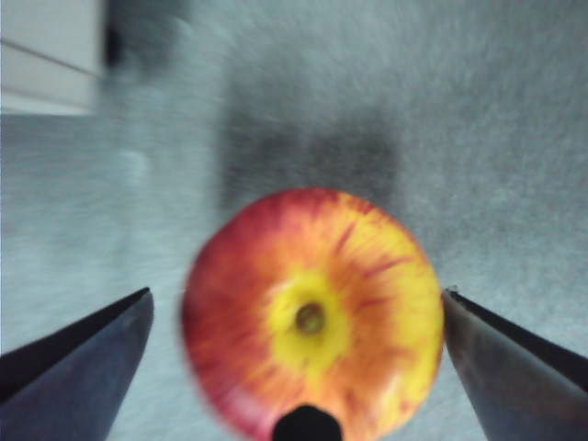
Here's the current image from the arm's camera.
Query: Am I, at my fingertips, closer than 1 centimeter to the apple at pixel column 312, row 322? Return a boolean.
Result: false
